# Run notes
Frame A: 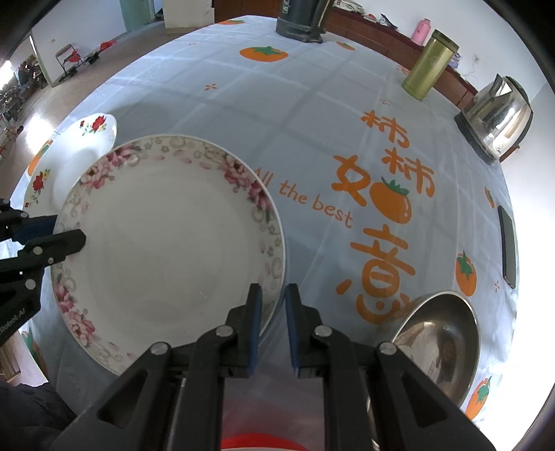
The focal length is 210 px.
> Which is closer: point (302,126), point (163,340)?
point (163,340)
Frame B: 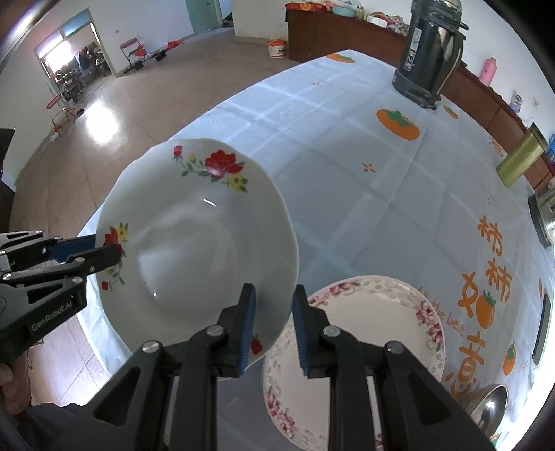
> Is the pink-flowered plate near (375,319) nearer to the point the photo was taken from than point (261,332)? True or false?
false
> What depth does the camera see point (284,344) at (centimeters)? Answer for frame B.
16.3 cm
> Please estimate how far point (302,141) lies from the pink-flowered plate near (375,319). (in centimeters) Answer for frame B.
24.6 cm
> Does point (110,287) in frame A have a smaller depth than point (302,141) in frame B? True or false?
true
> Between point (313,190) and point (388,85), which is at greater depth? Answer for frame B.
point (388,85)
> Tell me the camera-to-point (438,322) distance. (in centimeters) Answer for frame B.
14.1 cm
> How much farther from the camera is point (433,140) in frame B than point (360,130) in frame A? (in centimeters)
5.3 cm
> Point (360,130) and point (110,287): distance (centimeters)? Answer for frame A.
31.6 cm
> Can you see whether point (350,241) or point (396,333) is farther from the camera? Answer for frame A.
point (350,241)
